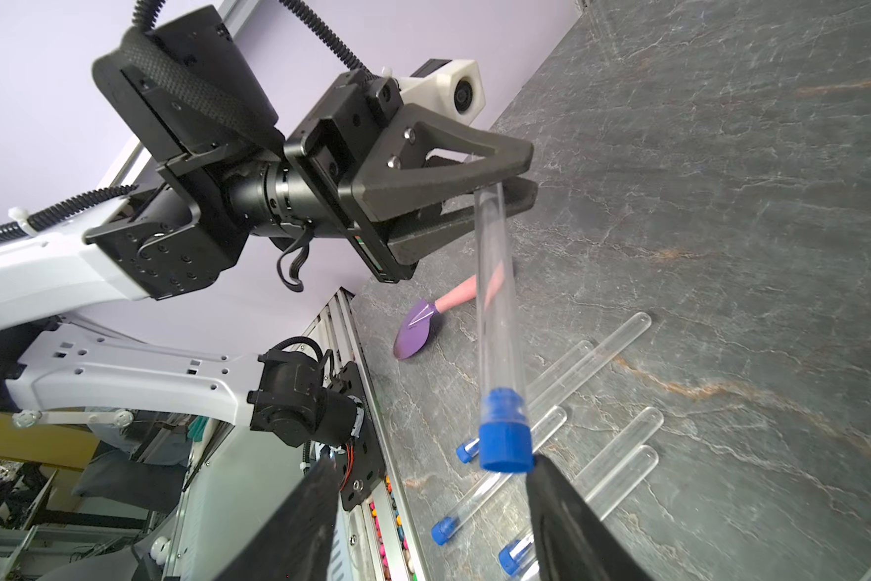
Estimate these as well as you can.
I want to know the distance between the gripper fingertips and the blue stopper located at (x=442, y=530).
A: 43.4 centimetres
B: 25.4 centimetres
Answer:
B: 25.4 centimetres
Compute the distance along the gripper's forward axis from the finger tips to the test tube located at (x=571, y=372).
A: 149.8 centimetres
B: 35.4 centimetres
C: 17.2 centimetres
D: 72.9 centimetres
Answer:
C: 17.2 centimetres
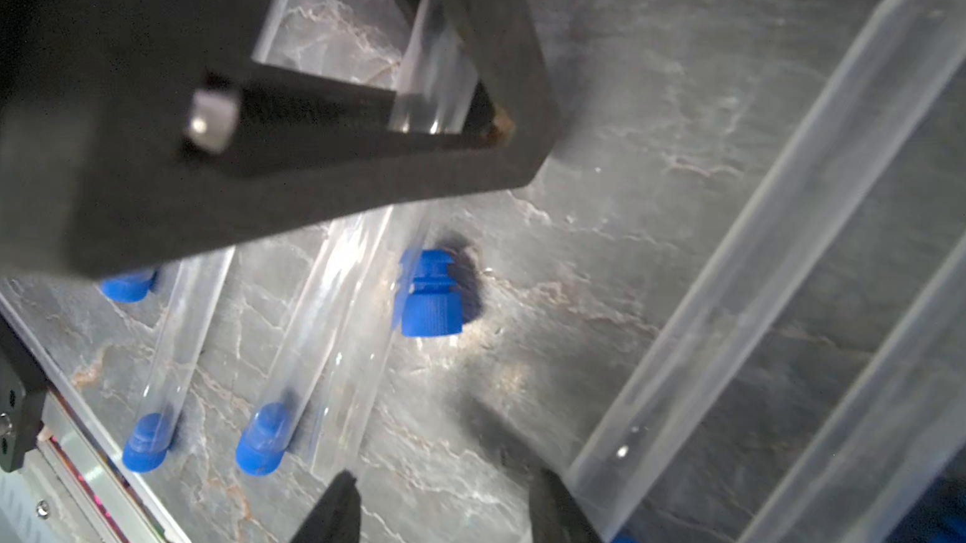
I want to know the distance between the gripper fingertips and the blue stopper located at (x=432, y=311).
A: 6.4 centimetres
B: 2.5 centimetres
C: 4.0 centimetres
D: 10.3 centimetres
Answer:
C: 4.0 centimetres
Compute the distance along the gripper's forward axis from the finger tips to the tube located at (x=931, y=18). (in cm)
Answer:
1.9 centimetres.
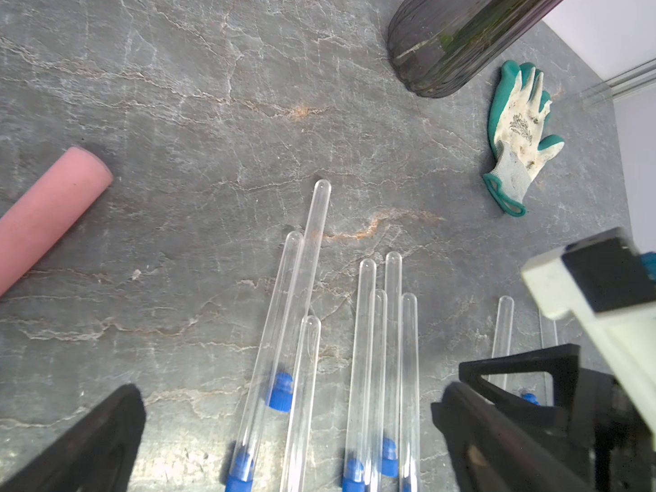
I want to know the distance between the gripper fingertips and the blue stopper located at (x=282, y=389).
A: 11.6 centimetres
B: 44.8 centimetres
C: 22.8 centimetres
D: 5.9 centimetres
Answer:
A: 11.6 centimetres
Compute the distance along the gripper's forward axis from the finger tips to the pink handle located at (x=38, y=219).
A: 3.7 centimetres
B: 7.2 centimetres
Answer:
B: 7.2 centimetres
